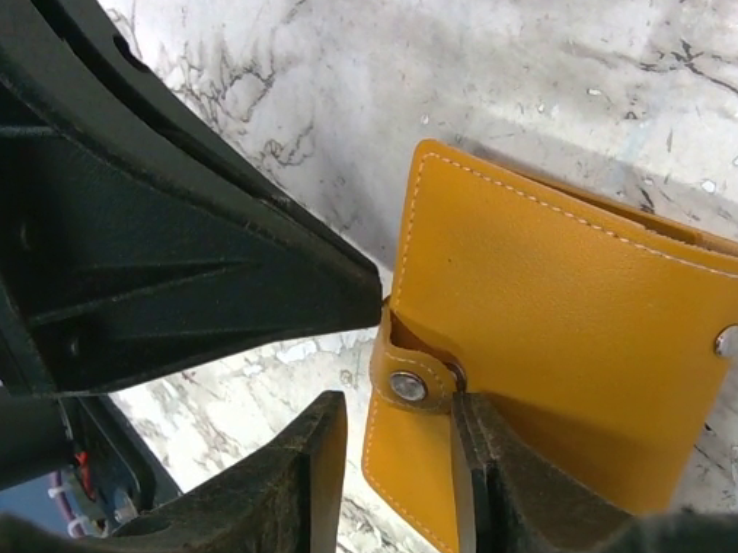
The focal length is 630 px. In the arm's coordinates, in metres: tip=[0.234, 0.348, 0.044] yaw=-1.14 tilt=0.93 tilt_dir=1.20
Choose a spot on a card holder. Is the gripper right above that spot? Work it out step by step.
Card holder: at (564, 336)
Where the gripper would land: (422, 395)
Error right in the picture ≈ 0.036 m
Error up in the picture ≈ 0.021 m
Picture right, in the arm's axes = (cos(yaw), sin(yaw)) = (cos(-1.14), sin(-1.14)) = (0.418, -0.909)
Picture up, in the arm's axes = (-sin(yaw), cos(yaw)) = (0.909, 0.418)
Move = error right * picture right + error up * picture up = 0.036 * (0.418, -0.909) + 0.021 * (0.909, 0.418) = (0.034, -0.024) m
Goal = tip + move = (0.234, 0.348) + (0.034, -0.024) = (0.268, 0.324) m
Length of the move = sqrt(0.034^2 + (-0.024)^2) = 0.042 m
Lined up (within 0.02 m)? 0.042 >= 0.02, so no
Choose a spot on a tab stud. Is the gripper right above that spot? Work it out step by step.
Tab stud: at (406, 387)
Where the gripper would land: (422, 395)
Error right in the picture ≈ -0.005 m
Error up in the picture ≈ 0.001 m
Picture right, in the arm's axes = (cos(yaw), sin(yaw)) = (cos(-1.14), sin(-1.14)) = (0.418, -0.909)
Picture up, in the arm's axes = (-sin(yaw), cos(yaw)) = (0.909, 0.418)
Move = error right * picture right + error up * picture up = -0.005 * (0.418, -0.909) + 0.001 * (0.909, 0.418) = (-0.001, 0.005) m
Goal = tip + move = (0.234, 0.348) + (-0.001, 0.005) = (0.233, 0.353) m
Length of the move = sqrt((-0.001)^2 + 0.005^2) = 0.005 m
Lined up (within 0.02 m)? 0.005 < 0.02, so yes
